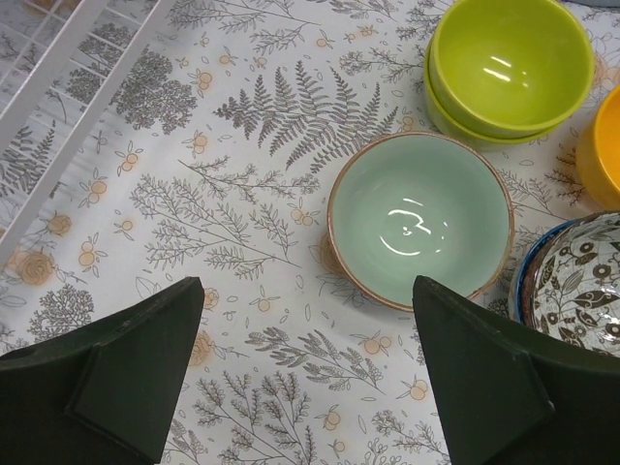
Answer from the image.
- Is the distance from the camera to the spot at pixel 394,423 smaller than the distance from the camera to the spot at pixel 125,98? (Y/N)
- Y
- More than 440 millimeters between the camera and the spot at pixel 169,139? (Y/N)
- N
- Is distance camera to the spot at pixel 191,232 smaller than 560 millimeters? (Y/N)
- Y
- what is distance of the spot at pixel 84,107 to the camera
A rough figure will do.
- I'd estimate 333 millimeters.
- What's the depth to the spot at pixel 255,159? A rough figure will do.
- Its depth is about 321 millimeters.
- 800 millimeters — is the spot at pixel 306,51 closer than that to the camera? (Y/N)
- Y
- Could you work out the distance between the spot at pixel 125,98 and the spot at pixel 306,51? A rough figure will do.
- Approximately 166 millimeters.
